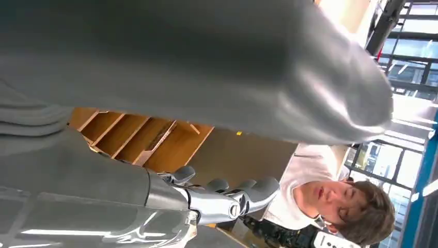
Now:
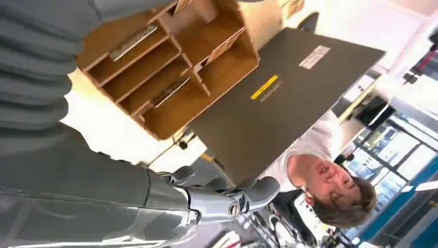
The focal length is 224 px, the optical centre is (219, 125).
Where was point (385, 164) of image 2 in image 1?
[383, 179]
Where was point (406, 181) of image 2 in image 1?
[410, 190]
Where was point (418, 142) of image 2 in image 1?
[402, 149]
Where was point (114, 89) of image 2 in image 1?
[109, 147]
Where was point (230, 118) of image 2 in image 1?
[223, 158]
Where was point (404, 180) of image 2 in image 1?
[408, 189]
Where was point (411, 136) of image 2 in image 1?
[393, 146]
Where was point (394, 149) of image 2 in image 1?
[385, 163]
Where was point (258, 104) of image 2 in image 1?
[245, 137]
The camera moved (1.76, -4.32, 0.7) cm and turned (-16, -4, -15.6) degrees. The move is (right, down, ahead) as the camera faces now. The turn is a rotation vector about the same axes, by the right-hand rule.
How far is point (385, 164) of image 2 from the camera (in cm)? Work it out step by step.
Match in image 1: (383, 179)
Lens distortion: small
With the camera's turn undone = (383, 179) rotated by (16, 4, 15.6) degrees = (386, 161)
Disparity in y = 161 − 164 = -3 px, too small to triangulate
Estimated depth ≈ 429.2 cm
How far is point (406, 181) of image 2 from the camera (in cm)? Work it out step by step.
Match in image 1: (410, 190)
Lens distortion: small
With the camera's turn undone = (410, 190) rotated by (16, 4, 15.6) degrees = (407, 178)
Disparity in y = 178 − 181 = -3 px, too small to triangulate
Estimated depth ≈ 415.1 cm
